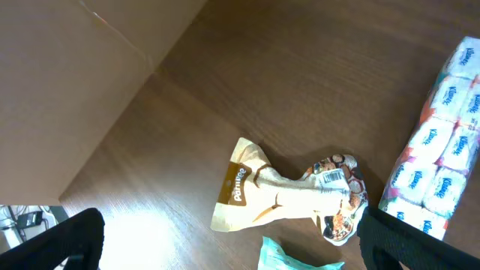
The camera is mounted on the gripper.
Does the snack bag at pixel (262,198) appear on the left or right relative to the tool tip?
=> The snack bag at pixel (262,198)? right.
Forward gap along the tool axis between gripper tips and the snack bag at pixel (262,198)? Give it in m.
=> 0.212m.
